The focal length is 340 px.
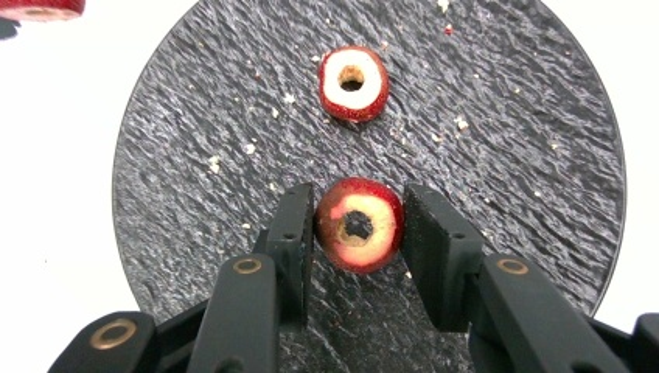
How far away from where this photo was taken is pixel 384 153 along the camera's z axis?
0.150m

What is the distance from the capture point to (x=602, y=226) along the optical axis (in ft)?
0.415

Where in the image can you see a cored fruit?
[358, 224]

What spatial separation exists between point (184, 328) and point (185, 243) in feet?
0.311

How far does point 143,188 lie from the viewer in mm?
150

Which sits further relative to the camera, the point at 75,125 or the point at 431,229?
the point at 75,125

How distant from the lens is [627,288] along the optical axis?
0.144 metres

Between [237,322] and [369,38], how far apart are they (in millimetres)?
136

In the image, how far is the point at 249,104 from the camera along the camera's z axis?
157 mm

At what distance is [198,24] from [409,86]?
9.9cm

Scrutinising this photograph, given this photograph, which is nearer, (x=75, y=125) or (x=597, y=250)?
(x=597, y=250)

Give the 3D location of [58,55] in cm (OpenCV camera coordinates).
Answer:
(-14.8, -7.2, 18.4)

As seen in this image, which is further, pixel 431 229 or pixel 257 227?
pixel 257 227

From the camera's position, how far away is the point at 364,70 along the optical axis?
0.134 meters

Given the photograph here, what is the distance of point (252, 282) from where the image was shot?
6.3cm

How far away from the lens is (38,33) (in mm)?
186

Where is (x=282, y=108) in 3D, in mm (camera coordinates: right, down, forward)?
(-22, -36, 157)

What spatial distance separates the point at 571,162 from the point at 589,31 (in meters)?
0.068
